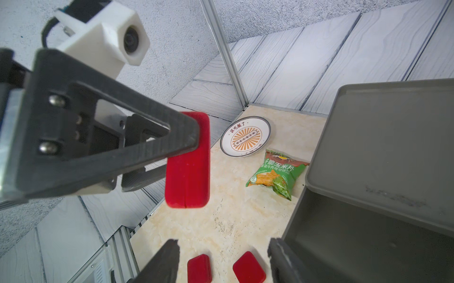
Give me the fingertip distance to the red box at (199,267). [cm] Answer in JSON.
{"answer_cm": 35.8}
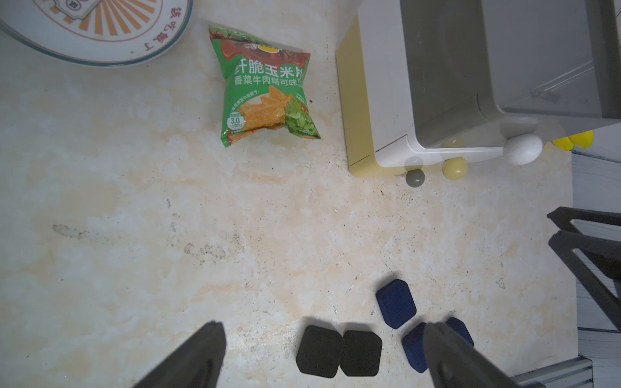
Give me the fingertip distance to the green snack packet at (264,71). [cm] Answer in JSON.
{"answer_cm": 26.5}
